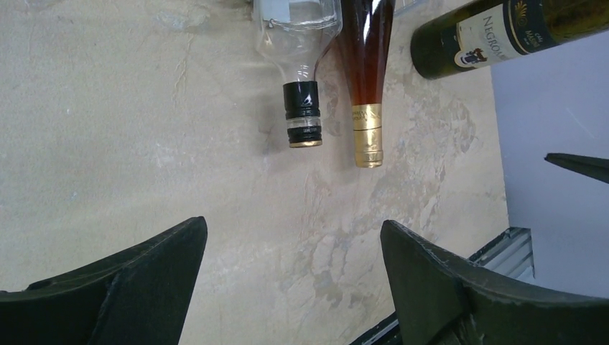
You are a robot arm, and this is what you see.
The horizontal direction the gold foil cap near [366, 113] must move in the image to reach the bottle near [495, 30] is right.
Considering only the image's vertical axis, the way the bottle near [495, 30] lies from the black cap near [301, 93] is up.
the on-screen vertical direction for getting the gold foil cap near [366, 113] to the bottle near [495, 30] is up
